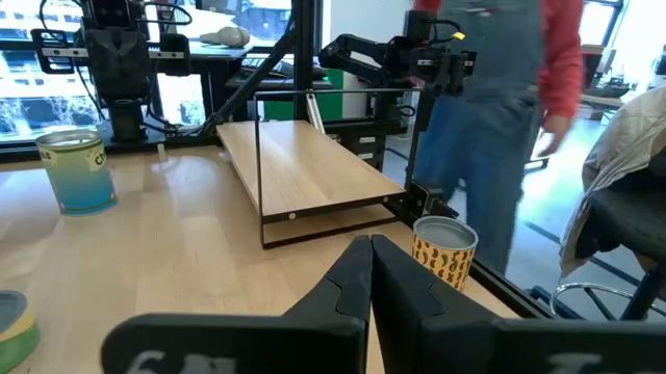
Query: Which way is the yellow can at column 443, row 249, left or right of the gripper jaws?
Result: right
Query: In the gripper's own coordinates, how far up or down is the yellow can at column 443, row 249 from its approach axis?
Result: down: 10.7 centimeters
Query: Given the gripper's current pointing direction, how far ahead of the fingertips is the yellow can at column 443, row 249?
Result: 18.6 centimeters
